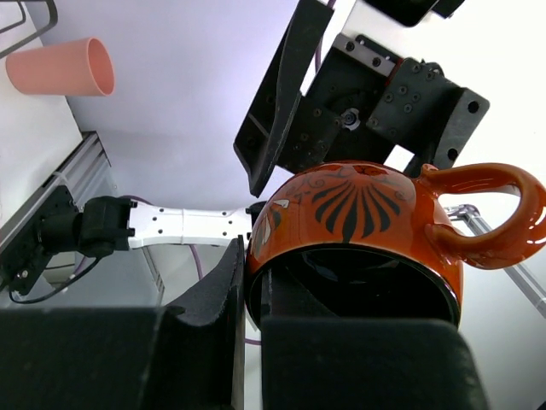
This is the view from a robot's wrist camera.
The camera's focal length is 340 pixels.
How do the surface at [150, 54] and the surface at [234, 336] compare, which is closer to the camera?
surface at [234, 336]

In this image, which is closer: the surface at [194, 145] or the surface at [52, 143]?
surface at [52, 143]

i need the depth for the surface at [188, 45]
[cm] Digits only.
63.6

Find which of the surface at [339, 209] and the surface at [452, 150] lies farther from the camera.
surface at [452, 150]

